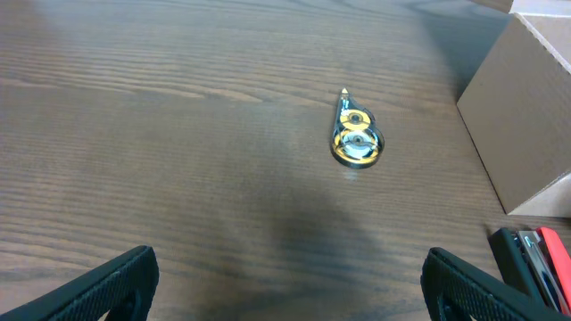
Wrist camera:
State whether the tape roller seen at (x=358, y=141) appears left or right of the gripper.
Right

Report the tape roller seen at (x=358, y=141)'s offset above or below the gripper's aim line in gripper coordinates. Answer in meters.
Down: 0.026m

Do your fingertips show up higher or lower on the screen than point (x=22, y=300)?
Higher

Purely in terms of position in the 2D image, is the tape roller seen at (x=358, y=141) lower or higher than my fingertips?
Higher

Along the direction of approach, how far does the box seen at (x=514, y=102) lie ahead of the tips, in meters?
0.153m

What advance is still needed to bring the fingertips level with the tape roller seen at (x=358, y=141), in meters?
0.169m

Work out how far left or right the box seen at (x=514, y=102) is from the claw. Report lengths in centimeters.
Right: 17.9cm

